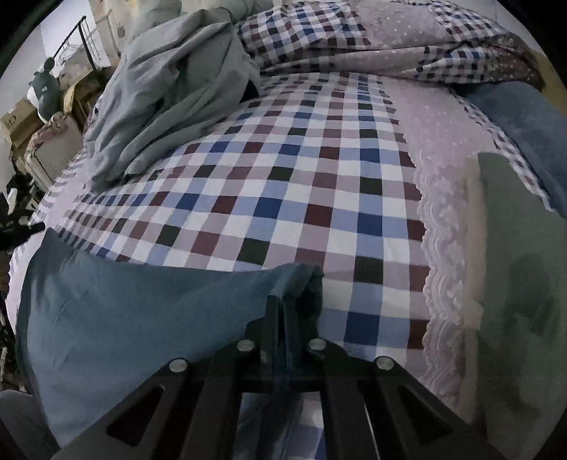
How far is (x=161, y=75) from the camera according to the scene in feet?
0.71

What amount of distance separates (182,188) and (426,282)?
27.9 centimetres

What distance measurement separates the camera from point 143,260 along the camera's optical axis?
7.75 inches

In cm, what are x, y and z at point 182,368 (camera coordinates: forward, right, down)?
(6.4, -3.5, 4.4)

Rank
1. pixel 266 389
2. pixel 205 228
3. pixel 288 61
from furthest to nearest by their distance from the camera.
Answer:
pixel 288 61, pixel 205 228, pixel 266 389

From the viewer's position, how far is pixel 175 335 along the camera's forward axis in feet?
0.46

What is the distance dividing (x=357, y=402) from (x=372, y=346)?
0.321 feet

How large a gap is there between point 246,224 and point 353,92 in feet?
1.17

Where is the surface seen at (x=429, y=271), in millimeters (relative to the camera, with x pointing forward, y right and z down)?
(153, 127, 22)

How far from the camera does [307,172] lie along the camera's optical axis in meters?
0.23

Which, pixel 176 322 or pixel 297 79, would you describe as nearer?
pixel 176 322

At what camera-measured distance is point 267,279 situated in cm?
15.0

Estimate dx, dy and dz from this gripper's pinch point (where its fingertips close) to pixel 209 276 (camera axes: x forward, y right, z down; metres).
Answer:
(0.038, -0.057, -0.012)

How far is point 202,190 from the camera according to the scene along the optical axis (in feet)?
0.78

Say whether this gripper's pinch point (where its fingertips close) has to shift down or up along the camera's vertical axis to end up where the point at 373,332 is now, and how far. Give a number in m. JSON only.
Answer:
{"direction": "down", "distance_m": 0.026}

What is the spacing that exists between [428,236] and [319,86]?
0.38m

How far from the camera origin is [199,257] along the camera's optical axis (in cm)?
19.4

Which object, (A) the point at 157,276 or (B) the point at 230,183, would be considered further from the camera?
(B) the point at 230,183

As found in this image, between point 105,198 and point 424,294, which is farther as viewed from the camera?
point 105,198

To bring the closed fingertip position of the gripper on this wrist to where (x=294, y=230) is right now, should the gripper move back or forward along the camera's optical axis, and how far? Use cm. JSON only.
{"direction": "forward", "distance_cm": 6.5}

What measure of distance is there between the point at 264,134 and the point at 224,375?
29.3 centimetres

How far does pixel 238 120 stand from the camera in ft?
1.02

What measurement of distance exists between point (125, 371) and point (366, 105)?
0.47 m

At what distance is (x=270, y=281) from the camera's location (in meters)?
0.15

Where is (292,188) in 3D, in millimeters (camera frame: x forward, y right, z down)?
(219, 13, -59)

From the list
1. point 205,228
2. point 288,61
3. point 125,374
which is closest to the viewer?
point 125,374

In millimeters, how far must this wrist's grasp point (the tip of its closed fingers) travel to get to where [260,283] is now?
27
